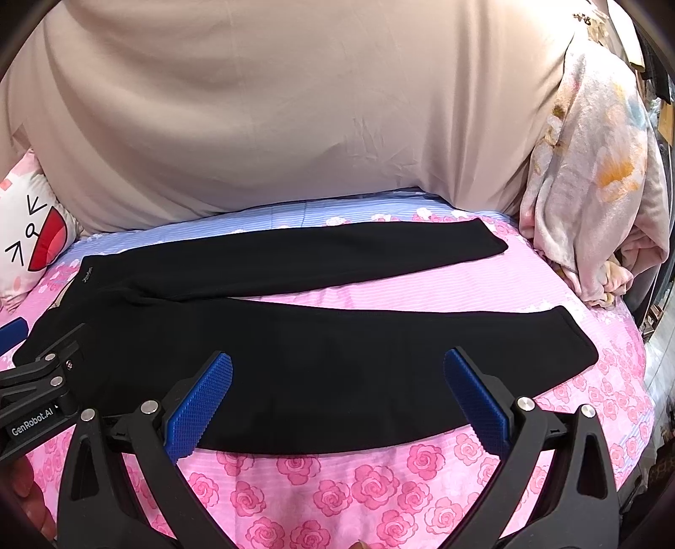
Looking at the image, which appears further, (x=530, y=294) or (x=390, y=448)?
(x=530, y=294)

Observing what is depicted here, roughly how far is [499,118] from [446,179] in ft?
0.639

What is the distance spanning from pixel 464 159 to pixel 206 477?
0.657 metres

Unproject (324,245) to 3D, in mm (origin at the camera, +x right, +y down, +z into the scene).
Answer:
(-20, -46, 423)

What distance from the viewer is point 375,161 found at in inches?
20.07

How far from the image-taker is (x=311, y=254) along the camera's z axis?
0.408m

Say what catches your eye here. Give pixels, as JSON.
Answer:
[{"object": "floral blanket", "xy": [591, 178]}, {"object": "leg cuffs", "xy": [573, 346]}]

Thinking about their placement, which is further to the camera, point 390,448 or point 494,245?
point 494,245

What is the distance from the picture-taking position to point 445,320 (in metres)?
0.298

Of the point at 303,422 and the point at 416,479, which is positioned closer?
the point at 416,479

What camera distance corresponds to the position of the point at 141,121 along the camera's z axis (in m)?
0.349

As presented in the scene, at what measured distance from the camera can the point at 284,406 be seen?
21.3 centimetres

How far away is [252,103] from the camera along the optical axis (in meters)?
0.402

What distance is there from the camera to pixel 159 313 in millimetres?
310

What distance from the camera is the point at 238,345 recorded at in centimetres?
27.1

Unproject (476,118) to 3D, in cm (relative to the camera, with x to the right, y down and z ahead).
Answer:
(27.3, -30.3, 38.4)

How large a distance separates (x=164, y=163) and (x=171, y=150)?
0.043 metres

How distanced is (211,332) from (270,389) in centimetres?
11.3
